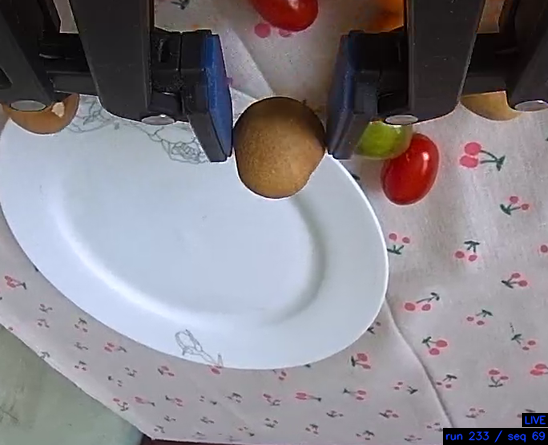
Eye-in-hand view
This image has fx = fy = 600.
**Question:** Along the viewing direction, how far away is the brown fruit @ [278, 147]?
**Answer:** Maybe 0.145 m.

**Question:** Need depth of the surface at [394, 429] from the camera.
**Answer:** It's 0.384 m away.

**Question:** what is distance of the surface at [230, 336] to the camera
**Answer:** Maybe 0.342 m.

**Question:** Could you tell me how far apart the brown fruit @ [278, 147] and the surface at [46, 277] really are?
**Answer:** approx 0.243 m

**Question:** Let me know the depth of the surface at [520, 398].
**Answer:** 0.326 m or so.

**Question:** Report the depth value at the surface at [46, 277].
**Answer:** 0.339 m.

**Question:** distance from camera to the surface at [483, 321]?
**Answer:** I'd estimate 0.291 m.

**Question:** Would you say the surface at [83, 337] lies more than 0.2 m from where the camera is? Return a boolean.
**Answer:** True

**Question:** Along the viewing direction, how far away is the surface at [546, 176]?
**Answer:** About 0.219 m.

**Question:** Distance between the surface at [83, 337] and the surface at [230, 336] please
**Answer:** They're about 0.135 m apart.

